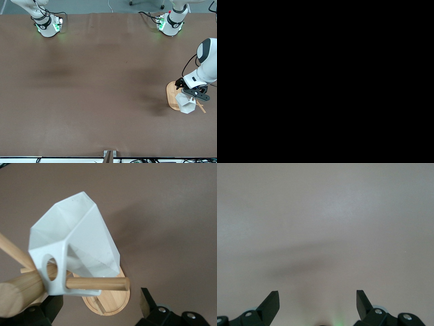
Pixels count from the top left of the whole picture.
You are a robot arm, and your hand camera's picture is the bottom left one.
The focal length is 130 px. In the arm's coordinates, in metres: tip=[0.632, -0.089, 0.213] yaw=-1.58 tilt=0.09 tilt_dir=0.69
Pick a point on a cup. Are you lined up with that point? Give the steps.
Cup: at (76, 253)
Where the gripper would land: (110, 265)
Error right in the image ≈ -0.018 m
Error up in the image ≈ 0.057 m
Image right, in the arm's axes = (cos(yaw), sin(yaw)) = (cos(-1.58), sin(-1.58)) = (-0.009, -1.000)
Image up, in the arm's axes = (-sin(yaw), cos(yaw)) = (1.000, -0.009)
Move = error right · image right + error up · image up = -0.018 · (-0.009, -1.000) + 0.057 · (1.000, -0.009) = (0.057, 0.017) m
Goal = tip + move = (0.632, -0.089) + (0.057, 0.017) = (0.689, -0.072) m
Length of the move = √(0.057² + 0.017²) = 0.059 m
Lined up (within 0.02 m)? 0.059 ≥ 0.02, so no
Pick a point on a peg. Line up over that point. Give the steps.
Peg: at (98, 283)
Where the gripper would land: (110, 265)
Error right in the image ≈ 0.007 m (measured parallel to the ground, though from here the point appears left of the landing spot)
Error up in the image ≈ 0.034 m (measured parallel to the ground, though from here the point appears below the landing spot)
Image right, in the arm's axes = (cos(yaw), sin(yaw)) = (cos(-1.58), sin(-1.58)) = (-0.009, -1.000)
Image up, in the arm's axes = (-sin(yaw), cos(yaw)) = (1.000, -0.009)
Move = error right · image right + error up · image up = 0.007 · (-0.009, -1.000) + 0.034 · (1.000, -0.009) = (0.034, -0.007) m
Goal = tip + move = (0.632, -0.089) + (0.034, -0.007) = (0.666, -0.096) m
Length of the move = √(0.034² + (-0.007)²) = 0.035 m
Lined up to begin with (within 0.02 m)? 0.035 ≥ 0.02, so no
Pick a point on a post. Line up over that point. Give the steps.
Post: at (20, 292)
Where the gripper would land: (110, 265)
Error right in the image ≈ -0.050 m
Error up in the image ≈ 0.032 m (measured parallel to the ground, though from here the point appears below the landing spot)
Image right, in the arm's axes = (cos(yaw), sin(yaw)) = (cos(-1.58), sin(-1.58)) = (-0.009, -1.000)
Image up, in the arm's axes = (-sin(yaw), cos(yaw)) = (1.000, -0.009)
Move = error right · image right + error up · image up = -0.050 · (-0.009, -1.000) + 0.032 · (1.000, -0.009) = (0.032, 0.050) m
Goal = tip + move = (0.632, -0.089) + (0.032, 0.050) = (0.664, -0.039) m
Length of the move = √(0.032² + 0.050²) = 0.059 m
Lined up to begin with (within 0.02 m)? 0.059 ≥ 0.02, so no
